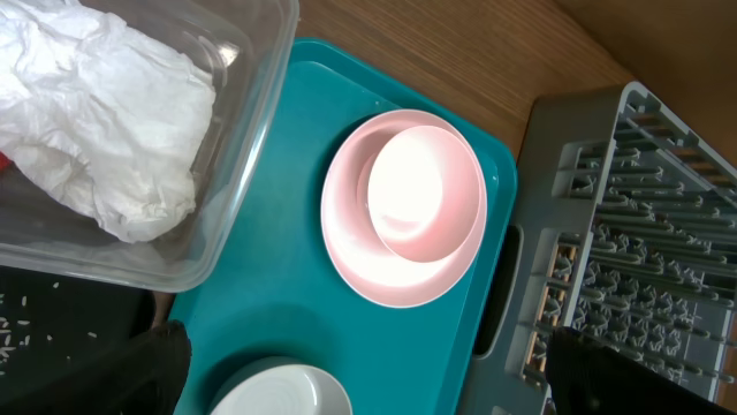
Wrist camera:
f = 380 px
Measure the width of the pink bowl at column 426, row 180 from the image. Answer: 4.4 in
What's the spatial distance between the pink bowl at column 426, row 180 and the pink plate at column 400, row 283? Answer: 4.2 in
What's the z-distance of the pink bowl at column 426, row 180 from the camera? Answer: 15.0 in
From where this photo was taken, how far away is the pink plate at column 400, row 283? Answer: 14.5 in
